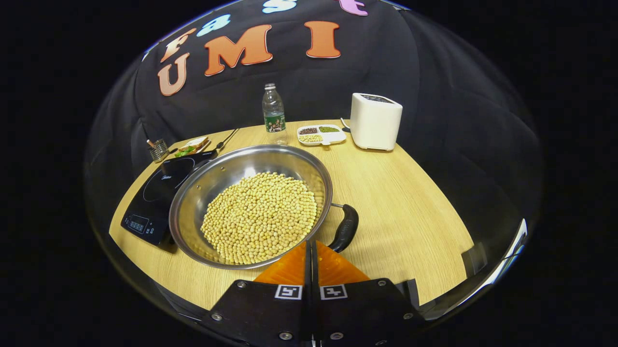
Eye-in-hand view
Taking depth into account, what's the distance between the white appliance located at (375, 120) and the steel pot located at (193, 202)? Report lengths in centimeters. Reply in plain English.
Roughly 47.2 centimetres in a straight line.
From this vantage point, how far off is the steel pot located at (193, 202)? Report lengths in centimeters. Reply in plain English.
Somewhere near 23.0 centimetres.
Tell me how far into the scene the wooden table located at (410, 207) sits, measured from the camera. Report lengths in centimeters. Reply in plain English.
Roughly 24.7 centimetres from the viewpoint.
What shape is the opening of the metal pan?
Round
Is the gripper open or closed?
Closed, or nearly closed
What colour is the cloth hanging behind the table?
Black
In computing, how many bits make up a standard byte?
Eight
